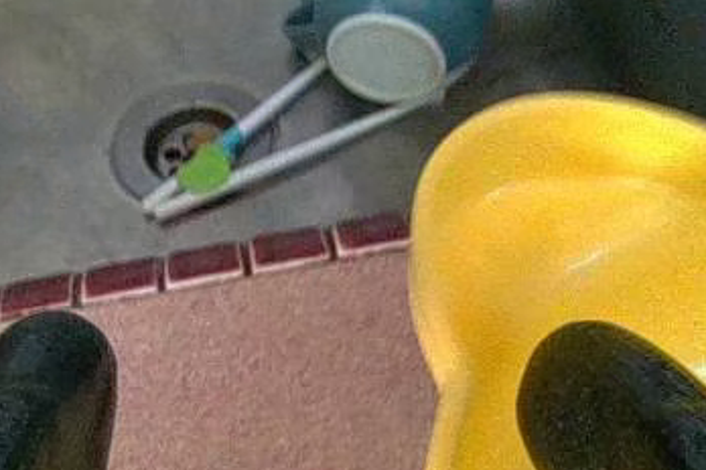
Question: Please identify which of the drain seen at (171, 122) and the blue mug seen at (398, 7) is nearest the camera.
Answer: The blue mug is closer.

